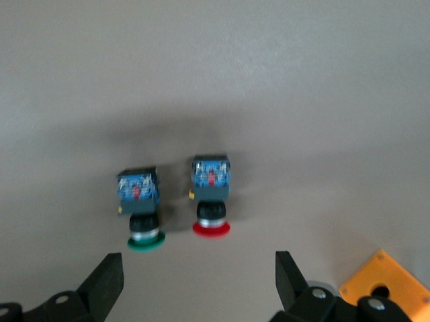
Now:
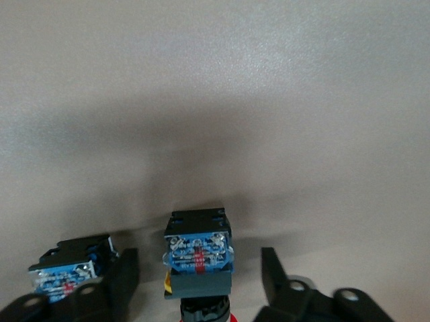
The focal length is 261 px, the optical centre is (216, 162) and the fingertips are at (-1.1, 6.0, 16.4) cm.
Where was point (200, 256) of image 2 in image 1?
[212, 176]
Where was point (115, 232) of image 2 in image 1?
[160, 165]
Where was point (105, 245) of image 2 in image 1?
[154, 171]
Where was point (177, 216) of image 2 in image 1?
[198, 156]
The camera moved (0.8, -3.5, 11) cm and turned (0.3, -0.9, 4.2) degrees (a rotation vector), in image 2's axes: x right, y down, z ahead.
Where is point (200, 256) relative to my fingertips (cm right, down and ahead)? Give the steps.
In image 1: (212, 176)
Lens distortion: small
Corrected for the turn = (212, 176) rotated by (-0.3, 0.9, -4.2) degrees = (217, 177)
Disparity in y = 177 - 256 = -79 px
Pixels from centre = 177 - 162 = 15 px
Depth = (focal length * move down - pixels from centre * move ahead) / disparity = (261 * (-3.5) - 15 * 11) / (-79) = (-913.5 - 165) / (-79) = -1078.5 / (-79) = 13.7 cm
Right of the camera = (x - centre x) * depth / focal length = (200 - 216) * 13.7 / 261 = -0.8 cm
Down from the camera = (y - centre y) * depth / focal length = (256 - 162) * 13.7 / 261 = 4.9 cm
Offset = (right, down, depth) - fingertips = (-0.8, 4.9, 13.7) - (-1.1, 6.0, 16.4) = (0.3, -1.1, -2.7) cm
Between the fingers? maybe
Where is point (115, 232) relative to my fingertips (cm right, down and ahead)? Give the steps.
In image 1: (160, 165)
Lens distortion: small
Corrected for the turn = (160, 165) rotated by (-0.3, 0.9, -4.2) degrees = (165, 170)
Disparity in y = 170 - 232 = -62 px
Pixels from centre = 170 - 162 = 8 px
Depth = (focal length * move down - pixels from centre * move ahead) / disparity = (261 * (-3.5) - 8 * 11) / (-62) = (-913.5 - 88) / (-62) = -1001.5 / (-62) = 16.2 cm
Right of the camera = (x - centre x) * depth / focal length = (115 - 216) * 16.2 / 261 = -6.3 cm
Down from the camera = (y - centre y) * depth / focal length = (232 - 162) * 16.2 / 261 = 4.3 cm
Offset = (right, down, depth) - fingertips = (-6.3, 4.3, 16.2) - (-1.1, 6.0, 16.4) = (-5.2, -1.7, -0.2) cm
Between the fingers? no
